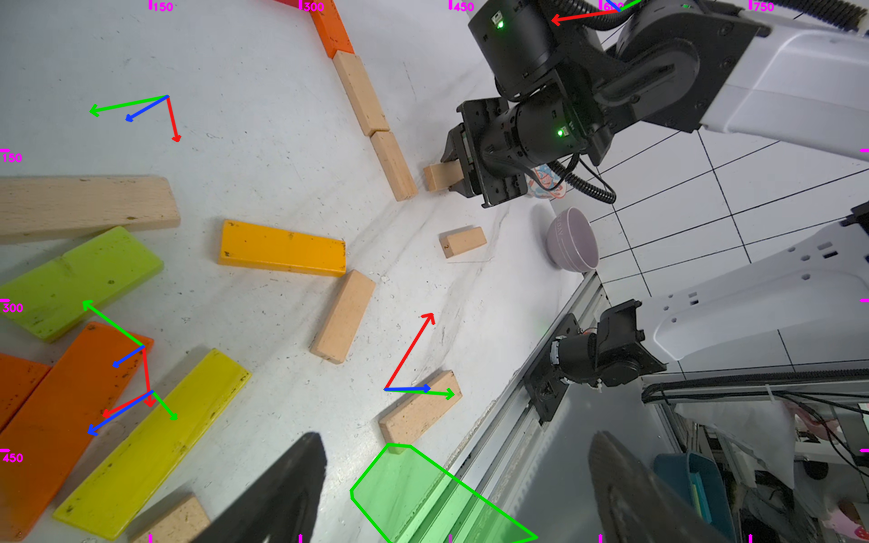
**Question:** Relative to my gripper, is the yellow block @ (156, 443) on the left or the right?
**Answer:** Left

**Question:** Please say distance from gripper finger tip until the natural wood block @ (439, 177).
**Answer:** 0.333 m

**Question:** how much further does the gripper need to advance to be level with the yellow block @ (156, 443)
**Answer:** 0.048 m

